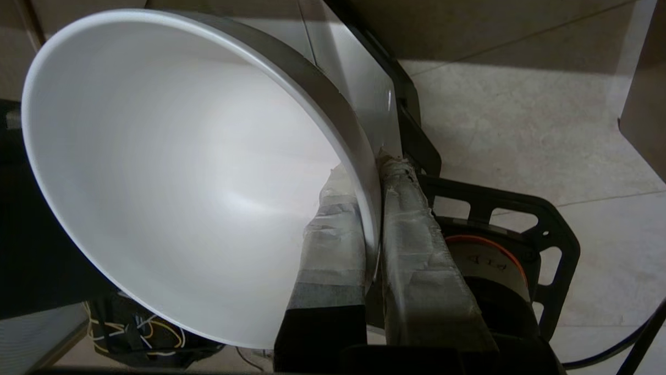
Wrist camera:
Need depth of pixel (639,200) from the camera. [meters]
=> 0.643 m.
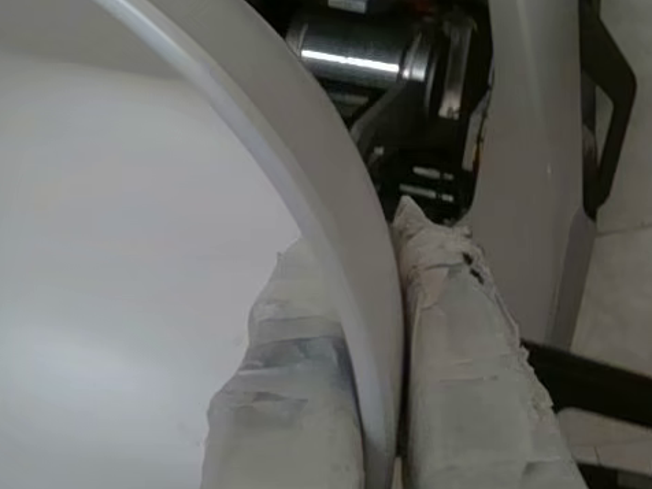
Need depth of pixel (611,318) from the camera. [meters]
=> 1.245 m.
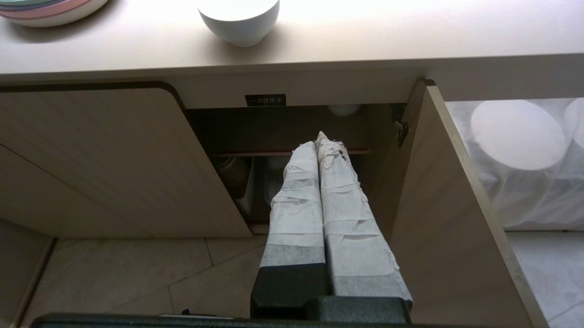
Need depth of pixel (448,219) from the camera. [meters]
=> 0.400 m.
